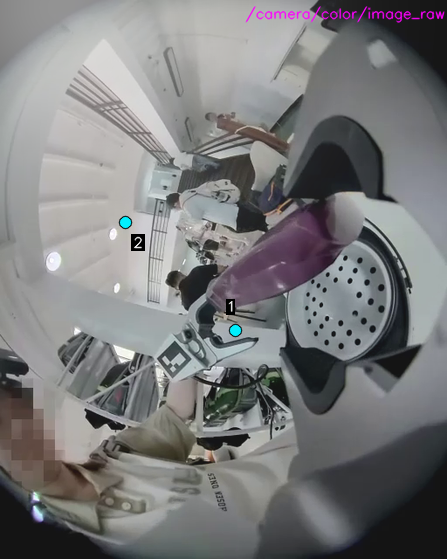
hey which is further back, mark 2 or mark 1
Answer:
Mark 2.
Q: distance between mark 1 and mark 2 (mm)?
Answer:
Around 6814 millimeters.
